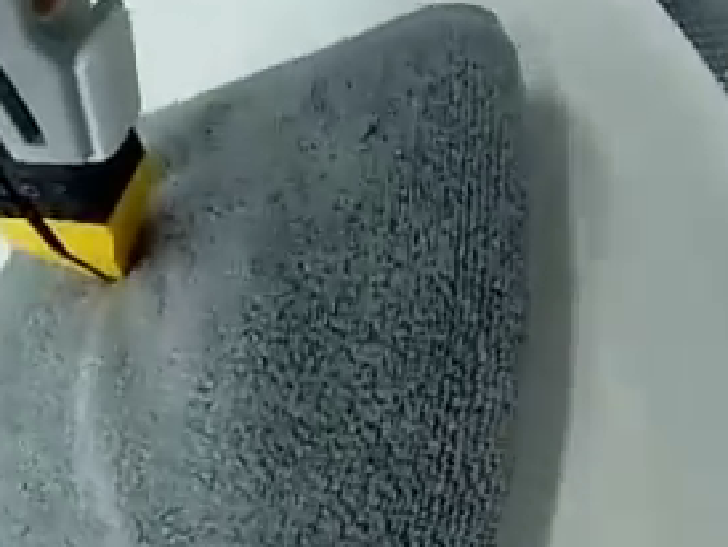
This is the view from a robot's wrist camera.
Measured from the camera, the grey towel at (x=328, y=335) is 118 millimetres away.
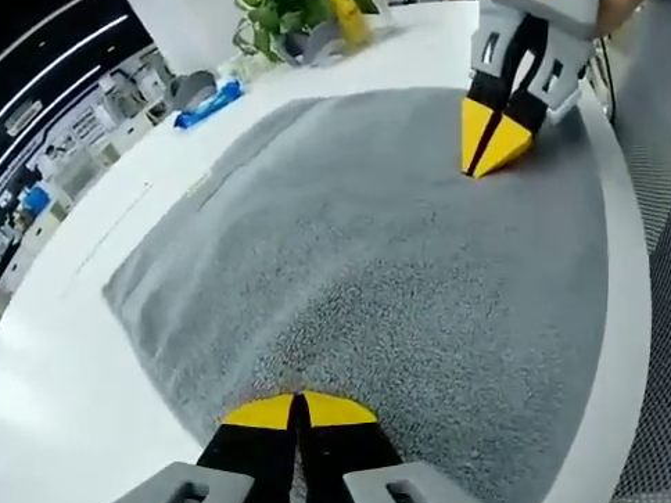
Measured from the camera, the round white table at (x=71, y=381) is 172 millimetres away.
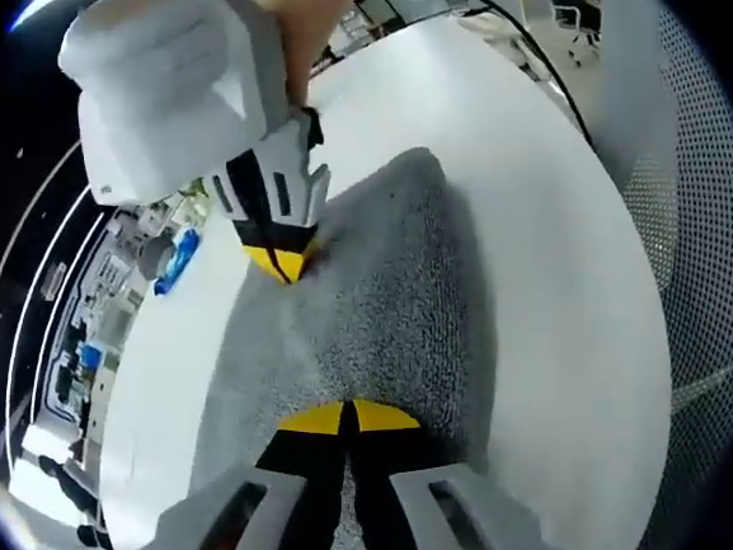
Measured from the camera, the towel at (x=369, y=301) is 133 millimetres away.
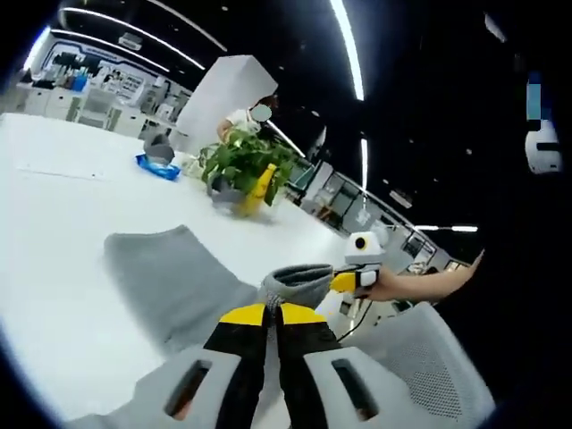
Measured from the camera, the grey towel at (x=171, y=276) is 224 millimetres away.
